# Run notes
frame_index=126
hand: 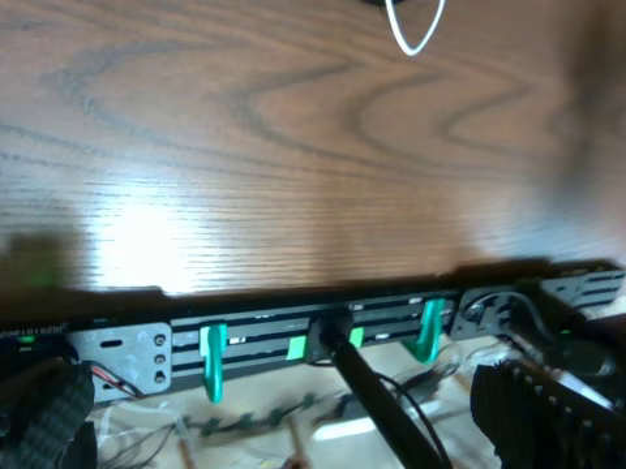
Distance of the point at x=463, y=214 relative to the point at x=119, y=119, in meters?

Straight line: 0.338m.

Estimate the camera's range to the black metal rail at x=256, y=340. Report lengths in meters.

Looks like 0.376m.

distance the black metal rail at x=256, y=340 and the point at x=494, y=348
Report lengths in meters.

~0.325m

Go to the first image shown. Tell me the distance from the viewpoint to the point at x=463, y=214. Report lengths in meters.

About 0.448m.

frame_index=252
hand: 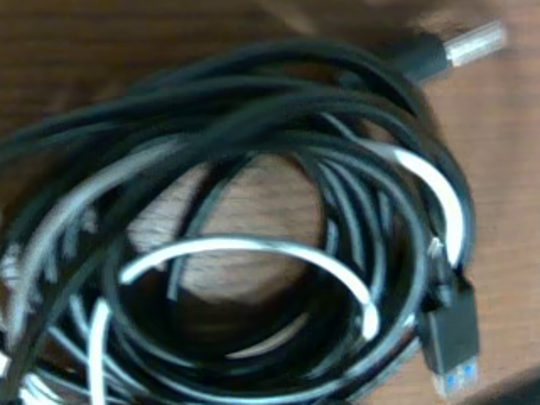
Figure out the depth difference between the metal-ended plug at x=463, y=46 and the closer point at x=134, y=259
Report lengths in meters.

About 0.027m further away.

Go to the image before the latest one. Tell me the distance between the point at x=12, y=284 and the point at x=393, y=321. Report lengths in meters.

Somewhere around 0.338m.

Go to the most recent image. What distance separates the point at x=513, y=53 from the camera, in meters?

Roughly 0.151m from the viewpoint.

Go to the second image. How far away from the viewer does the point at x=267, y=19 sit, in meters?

Roughly 0.125m.

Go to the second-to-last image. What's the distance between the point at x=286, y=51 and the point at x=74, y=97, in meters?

That's roughly 0.147m.

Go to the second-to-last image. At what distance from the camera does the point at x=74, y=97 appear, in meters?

About 0.259m.

